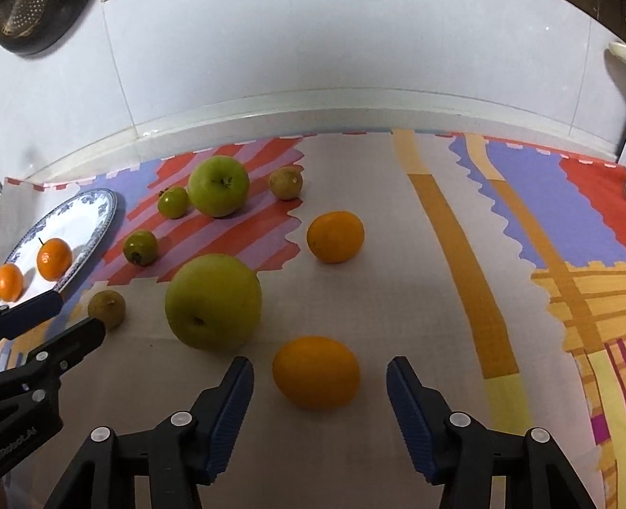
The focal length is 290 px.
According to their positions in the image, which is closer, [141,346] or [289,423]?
[289,423]

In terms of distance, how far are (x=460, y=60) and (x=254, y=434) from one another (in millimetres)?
377

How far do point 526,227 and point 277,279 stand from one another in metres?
0.208

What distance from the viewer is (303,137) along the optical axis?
0.304 meters

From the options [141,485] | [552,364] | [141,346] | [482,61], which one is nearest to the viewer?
[141,485]

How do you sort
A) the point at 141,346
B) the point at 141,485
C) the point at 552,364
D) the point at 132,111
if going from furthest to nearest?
the point at 132,111
the point at 141,346
the point at 552,364
the point at 141,485

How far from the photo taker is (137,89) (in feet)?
0.865

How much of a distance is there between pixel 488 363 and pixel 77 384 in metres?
0.250

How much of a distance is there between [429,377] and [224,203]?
17.9 cm

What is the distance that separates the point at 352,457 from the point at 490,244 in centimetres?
17.1

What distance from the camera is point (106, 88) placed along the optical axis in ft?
0.827

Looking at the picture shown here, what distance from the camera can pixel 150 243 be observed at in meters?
0.192

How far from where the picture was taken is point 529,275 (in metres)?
0.164

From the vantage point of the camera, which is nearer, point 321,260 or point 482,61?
point 321,260

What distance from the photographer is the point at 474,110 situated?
0.905 feet

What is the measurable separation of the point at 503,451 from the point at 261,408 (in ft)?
0.347

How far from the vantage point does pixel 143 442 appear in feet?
0.197

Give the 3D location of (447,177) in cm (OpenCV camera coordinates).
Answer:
(12.7, -7.6, 25.2)

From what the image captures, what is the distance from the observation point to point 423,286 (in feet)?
0.546

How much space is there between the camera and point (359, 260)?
7.28 inches

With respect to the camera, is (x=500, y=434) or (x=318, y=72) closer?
(x=500, y=434)

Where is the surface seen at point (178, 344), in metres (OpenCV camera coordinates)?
(-0.078, 0.051, 0.150)

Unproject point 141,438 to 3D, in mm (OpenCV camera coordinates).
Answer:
(-51, 52, 62)
